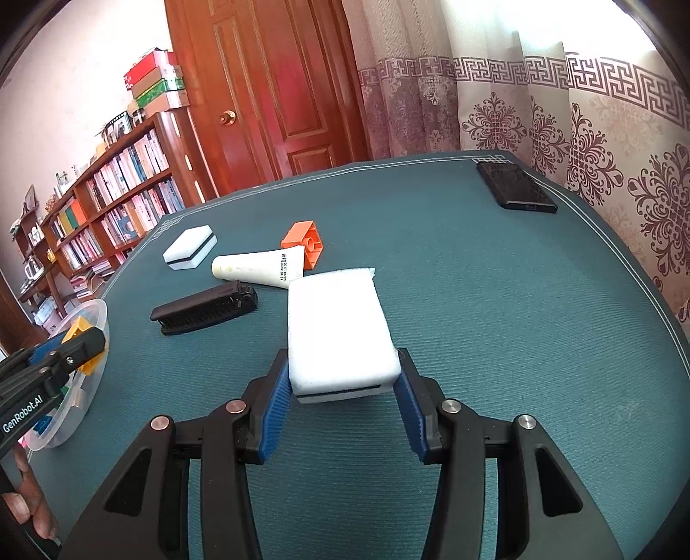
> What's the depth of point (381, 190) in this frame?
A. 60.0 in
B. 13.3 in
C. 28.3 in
B
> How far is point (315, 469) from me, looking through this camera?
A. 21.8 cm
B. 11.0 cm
B
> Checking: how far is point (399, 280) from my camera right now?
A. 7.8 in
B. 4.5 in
A
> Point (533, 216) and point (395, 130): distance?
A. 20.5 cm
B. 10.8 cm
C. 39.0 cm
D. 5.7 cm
C
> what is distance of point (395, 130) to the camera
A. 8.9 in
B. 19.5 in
B
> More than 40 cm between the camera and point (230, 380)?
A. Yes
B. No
B
